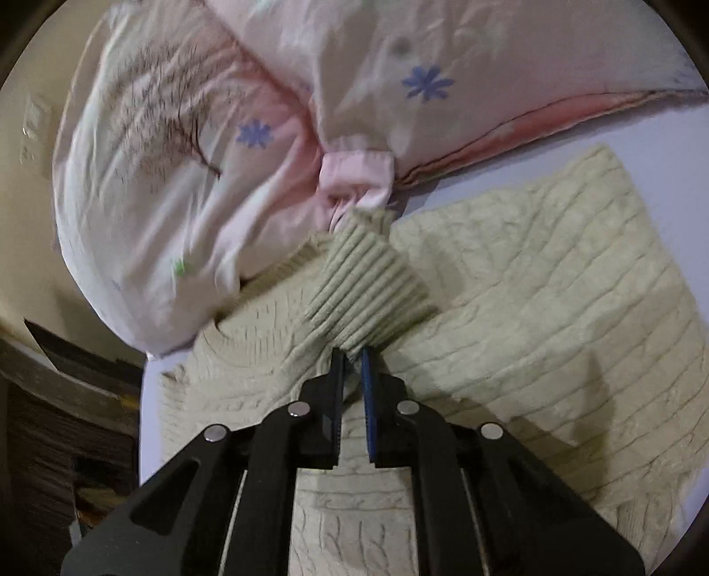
Compared to the ribbed cuff at <368, 293>, how much farther from the lens is point <407, 164>? Give it in inches. Return JSON.
Answer:
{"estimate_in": 1.6}
In this picture, how far from the camera is point <197, 130>? Give it in inches. Return JSON.
Answer:
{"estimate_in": 5.8}
Can you measure point <456, 207> to the ribbed cuff at <368, 293>? Give it in inches. Return JSON.
Answer:
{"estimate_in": 2.9}
Now determine: point <286, 411> or point <501, 238>, which is farther from the camera? Return JSON.
Answer:
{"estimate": "point <501, 238>"}
depth of point <456, 207> relative to point <465, 392>, how much more
Give it in inches. Return JSON.
Answer:
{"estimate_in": 1.4}
Along the viewing direction, how far away is point <142, 149>? Give it in inches. Return JSON.
Answer:
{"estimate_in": 5.5}
